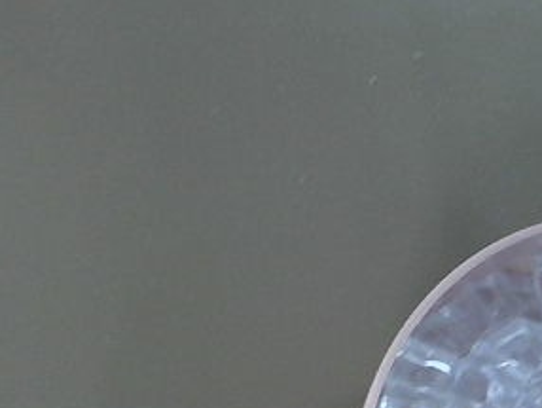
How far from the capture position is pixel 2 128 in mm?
413

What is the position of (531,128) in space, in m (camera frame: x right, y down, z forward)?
(0.133, -0.039, 0.451)

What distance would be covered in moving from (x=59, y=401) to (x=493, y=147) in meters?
0.24

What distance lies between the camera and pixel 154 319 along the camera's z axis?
1.305ft

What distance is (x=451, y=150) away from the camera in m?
0.44

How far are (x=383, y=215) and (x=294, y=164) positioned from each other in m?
0.05

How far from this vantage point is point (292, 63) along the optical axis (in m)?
0.44

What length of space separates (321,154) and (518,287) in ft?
0.41

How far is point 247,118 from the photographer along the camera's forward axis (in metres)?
0.43

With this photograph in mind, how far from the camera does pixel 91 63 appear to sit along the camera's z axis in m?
0.43

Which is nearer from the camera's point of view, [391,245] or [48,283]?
[48,283]

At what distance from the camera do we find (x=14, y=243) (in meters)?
0.40

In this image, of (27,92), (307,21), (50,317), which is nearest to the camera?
(50,317)

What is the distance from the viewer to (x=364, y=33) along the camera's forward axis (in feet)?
1.49

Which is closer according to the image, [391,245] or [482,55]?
[391,245]

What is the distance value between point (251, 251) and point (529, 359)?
13.7cm

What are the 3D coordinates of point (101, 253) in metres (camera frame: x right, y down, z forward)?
(-0.076, 0.023, 0.403)

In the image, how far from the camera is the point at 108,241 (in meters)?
0.41

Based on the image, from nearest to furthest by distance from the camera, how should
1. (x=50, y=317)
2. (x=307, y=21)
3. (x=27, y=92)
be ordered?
(x=50, y=317) → (x=27, y=92) → (x=307, y=21)

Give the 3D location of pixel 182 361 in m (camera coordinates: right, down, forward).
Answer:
(-0.040, 0.071, 0.394)

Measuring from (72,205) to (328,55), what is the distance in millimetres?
145

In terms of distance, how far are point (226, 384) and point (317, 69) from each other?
16.1 centimetres
